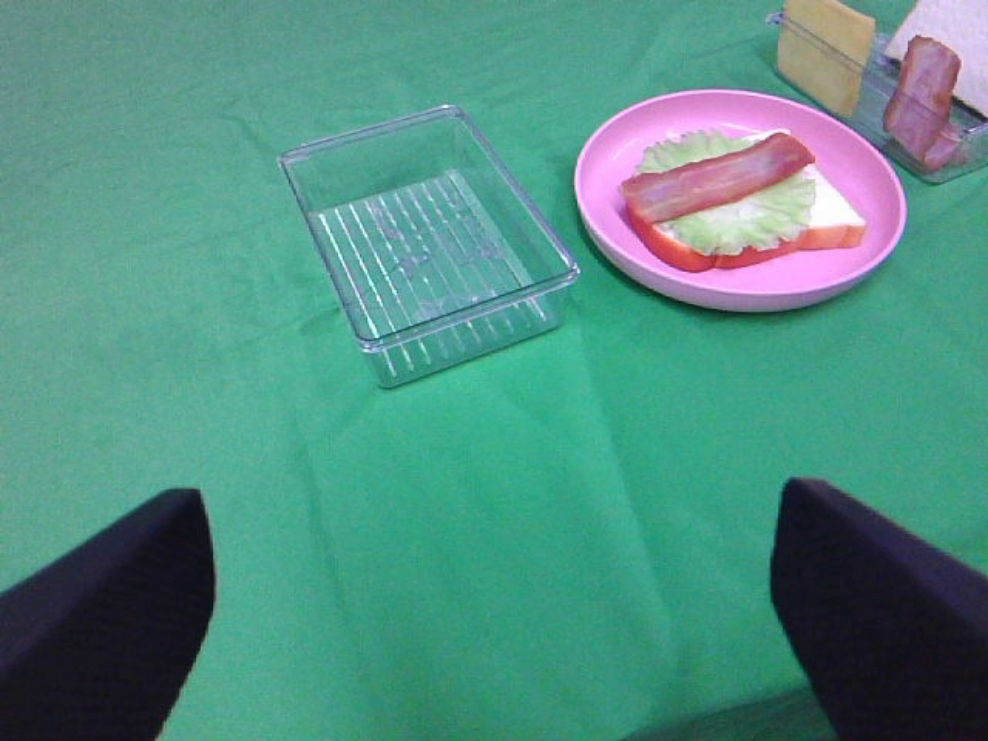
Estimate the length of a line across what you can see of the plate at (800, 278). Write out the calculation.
Real span ~ 20.5 cm
Edge pixels: (578, 200), (905, 200)
Span in pixels = 905 - 578 = 327 px
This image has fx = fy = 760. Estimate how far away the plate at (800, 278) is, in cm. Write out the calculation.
Depth = focal length * real span / span in pixels = 760 * 20.5 / 327 = 47.6 cm
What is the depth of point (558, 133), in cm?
59.7
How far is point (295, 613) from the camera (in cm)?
36.1
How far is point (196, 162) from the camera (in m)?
0.589
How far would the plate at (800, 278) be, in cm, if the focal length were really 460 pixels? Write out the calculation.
Depth = focal length * real span / span in pixels = 460 * 20.5 / 327 = 28.8 cm
